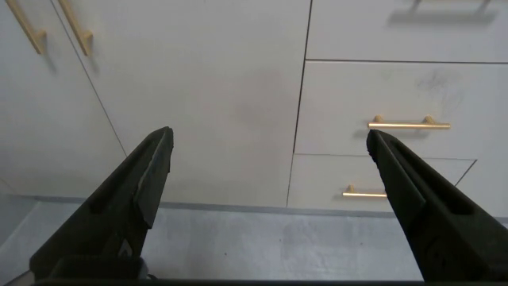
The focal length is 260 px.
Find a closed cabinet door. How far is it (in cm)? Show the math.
Pixel: (198, 94)
Opposite edges: (102, 103), (297, 103)
Size in the image = 297 - 102 = 195 px
True size ≈ 36.4 cm
Distance from the camera = focal length * true size / size in the image = 260 * 36.4 / 195 = 48.5 cm
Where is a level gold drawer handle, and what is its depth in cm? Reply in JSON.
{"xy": [409, 123], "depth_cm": 46.9}
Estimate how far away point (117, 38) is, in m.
0.40
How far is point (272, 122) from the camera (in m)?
0.49
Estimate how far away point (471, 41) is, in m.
0.38
